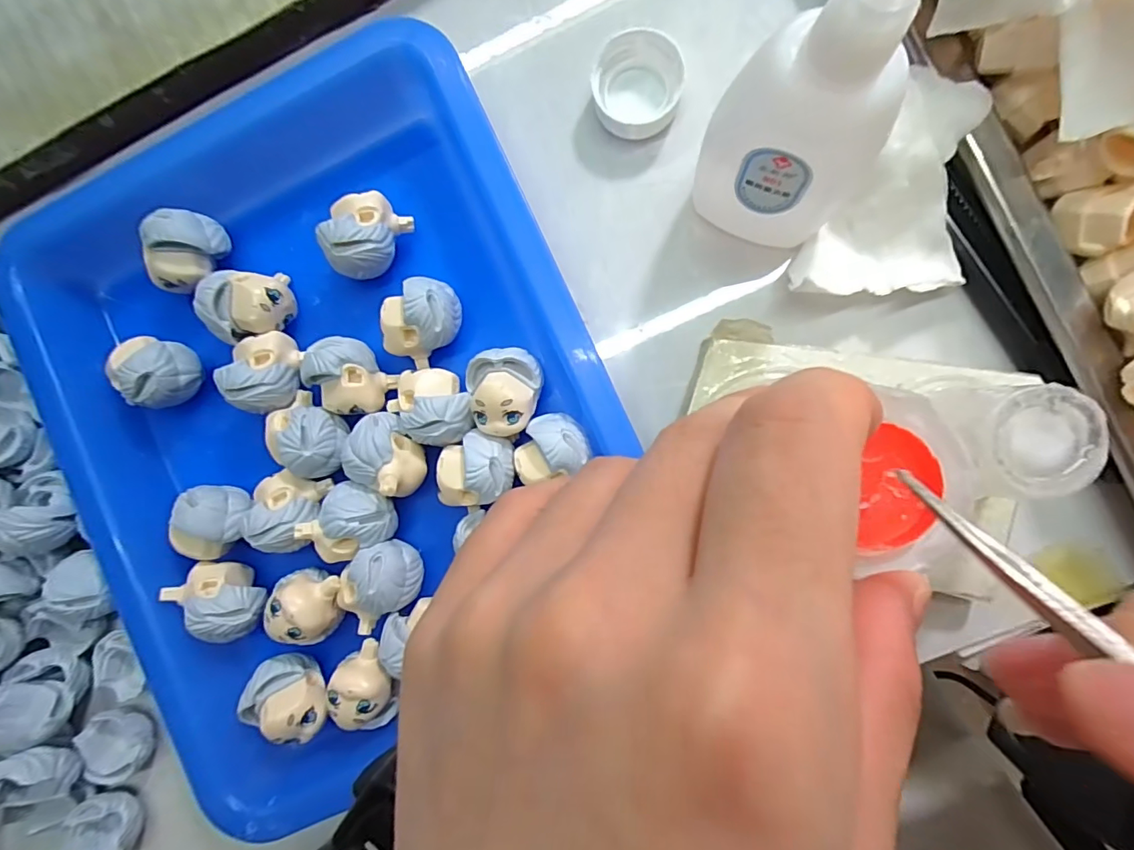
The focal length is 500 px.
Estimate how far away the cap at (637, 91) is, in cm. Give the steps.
Edge pixels: (637, 27), (637, 141)
Real span ~ 3.8 cm
Span in the image = 141 - 27 = 114 px
Distance from the camera = focal length * real span / span in the image = 500 * 3.8 / 114 = 16.7 cm
